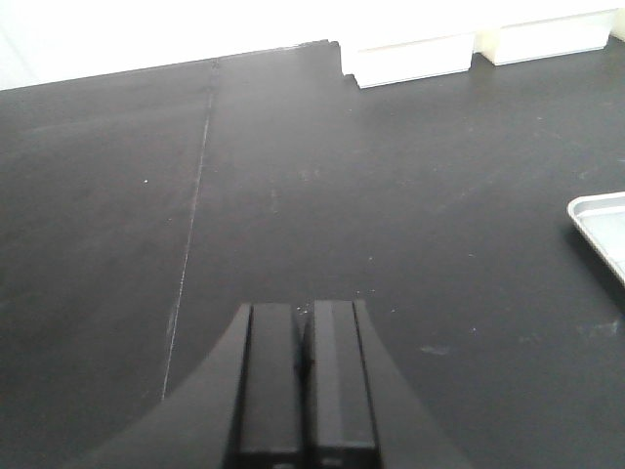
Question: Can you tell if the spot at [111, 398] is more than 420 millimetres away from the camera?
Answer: no

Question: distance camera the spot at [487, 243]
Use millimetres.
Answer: roughly 325 millimetres

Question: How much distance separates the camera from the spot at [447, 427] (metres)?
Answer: roughly 0.228 metres

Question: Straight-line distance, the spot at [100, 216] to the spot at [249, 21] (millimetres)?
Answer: roughly 420 millimetres

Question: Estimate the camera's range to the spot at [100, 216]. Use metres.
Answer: roughly 0.418 metres

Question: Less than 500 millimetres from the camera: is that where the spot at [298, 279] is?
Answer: yes

